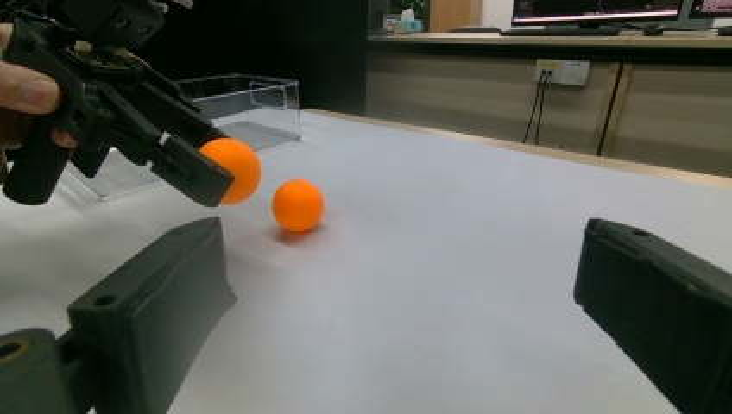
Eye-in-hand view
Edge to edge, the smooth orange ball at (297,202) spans 3.7 centimeters.
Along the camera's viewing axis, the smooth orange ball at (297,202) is 27.4 centimeters out.
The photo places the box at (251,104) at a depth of 43.9 centimeters.
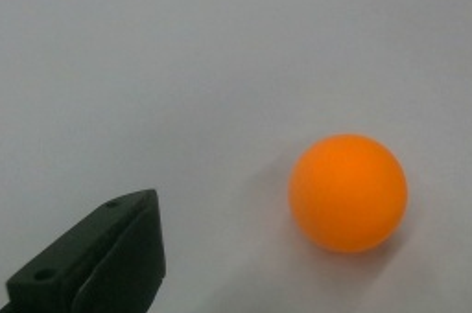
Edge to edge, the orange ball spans 3.7 centimeters.
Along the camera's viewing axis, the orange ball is 12.2 centimeters out.
